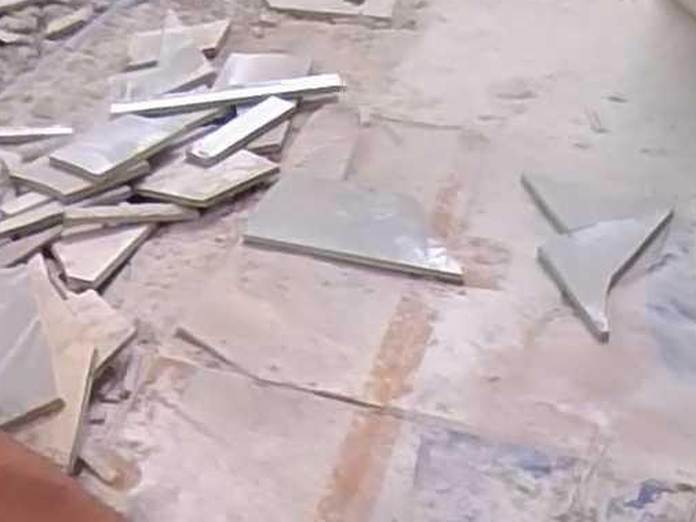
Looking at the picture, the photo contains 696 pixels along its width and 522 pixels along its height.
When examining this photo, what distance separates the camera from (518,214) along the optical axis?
75.3 cm

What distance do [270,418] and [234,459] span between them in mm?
38

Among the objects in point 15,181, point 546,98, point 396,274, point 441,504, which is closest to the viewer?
point 441,504

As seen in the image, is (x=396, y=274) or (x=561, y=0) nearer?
(x=396, y=274)

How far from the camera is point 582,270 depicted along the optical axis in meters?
0.687

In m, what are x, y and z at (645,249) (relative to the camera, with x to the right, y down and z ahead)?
(0.241, -0.009, 0.704)

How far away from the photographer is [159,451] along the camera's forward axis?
0.585 metres

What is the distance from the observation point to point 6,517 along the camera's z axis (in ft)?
1.020

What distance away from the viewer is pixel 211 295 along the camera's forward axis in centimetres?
69.2

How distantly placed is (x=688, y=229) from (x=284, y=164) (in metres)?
0.359

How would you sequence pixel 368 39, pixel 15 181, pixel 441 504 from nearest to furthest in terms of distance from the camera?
1. pixel 441 504
2. pixel 15 181
3. pixel 368 39

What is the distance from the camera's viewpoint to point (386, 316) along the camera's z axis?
2.227 ft

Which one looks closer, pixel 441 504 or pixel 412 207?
pixel 441 504

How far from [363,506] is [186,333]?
19.4 cm

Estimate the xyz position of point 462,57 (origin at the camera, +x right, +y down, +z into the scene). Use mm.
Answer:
(126, -225, 954)

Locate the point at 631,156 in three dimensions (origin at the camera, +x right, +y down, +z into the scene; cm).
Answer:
(26.9, -9.9, 82.0)

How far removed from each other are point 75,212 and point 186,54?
0.939 ft

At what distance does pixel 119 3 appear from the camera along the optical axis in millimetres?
1125

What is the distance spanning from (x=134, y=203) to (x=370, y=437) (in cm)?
32.4

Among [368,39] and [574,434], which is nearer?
[574,434]

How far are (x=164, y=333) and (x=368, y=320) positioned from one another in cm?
15.7

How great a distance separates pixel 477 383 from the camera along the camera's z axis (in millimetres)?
617

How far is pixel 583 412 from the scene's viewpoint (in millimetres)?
593
